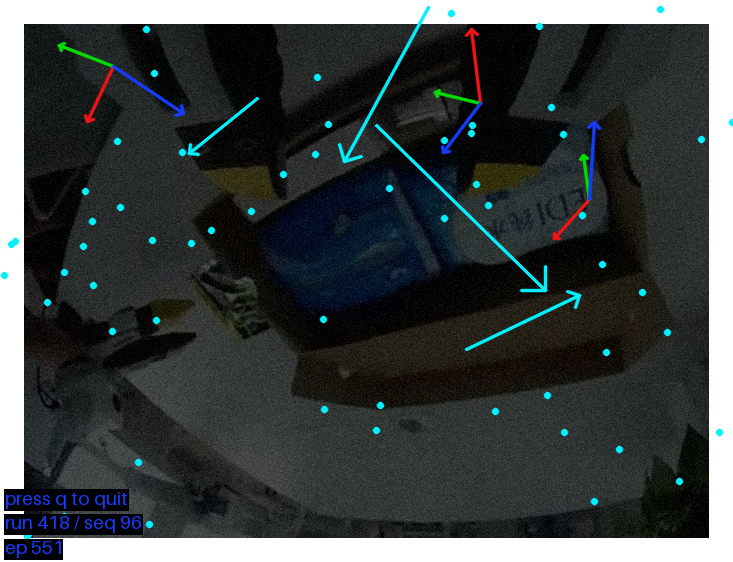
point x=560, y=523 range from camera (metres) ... 1.730
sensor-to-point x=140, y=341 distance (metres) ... 0.320
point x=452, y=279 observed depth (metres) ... 0.251
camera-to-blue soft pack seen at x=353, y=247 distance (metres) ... 0.245
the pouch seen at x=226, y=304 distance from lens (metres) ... 0.404
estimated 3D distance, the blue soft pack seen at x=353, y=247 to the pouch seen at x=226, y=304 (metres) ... 0.241
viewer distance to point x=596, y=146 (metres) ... 0.164
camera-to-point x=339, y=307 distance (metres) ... 0.288
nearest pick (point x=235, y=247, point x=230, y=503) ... point x=235, y=247
